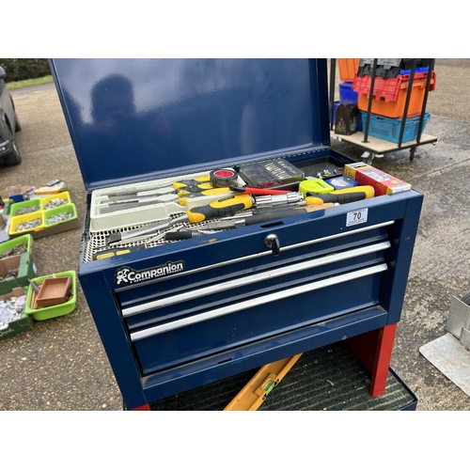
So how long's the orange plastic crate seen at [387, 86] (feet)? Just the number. 1.8
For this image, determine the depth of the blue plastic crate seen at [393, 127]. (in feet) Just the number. 12.6
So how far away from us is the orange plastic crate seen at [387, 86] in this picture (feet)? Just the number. 11.9
